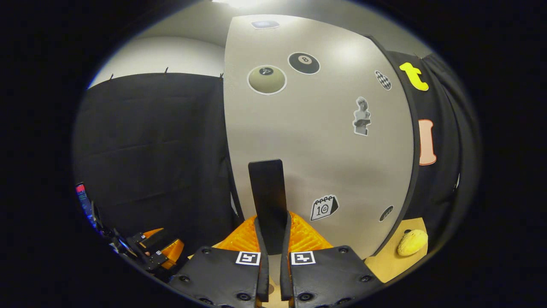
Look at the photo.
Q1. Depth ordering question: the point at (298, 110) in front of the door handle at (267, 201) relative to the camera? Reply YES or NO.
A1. NO.

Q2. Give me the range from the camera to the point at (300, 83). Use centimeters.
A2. 15.0

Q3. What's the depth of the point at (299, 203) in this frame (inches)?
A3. 6.5

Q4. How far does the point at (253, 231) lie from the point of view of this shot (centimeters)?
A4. 10.2

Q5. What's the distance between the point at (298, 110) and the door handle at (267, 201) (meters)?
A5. 0.119

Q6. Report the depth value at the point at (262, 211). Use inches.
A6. 4.8

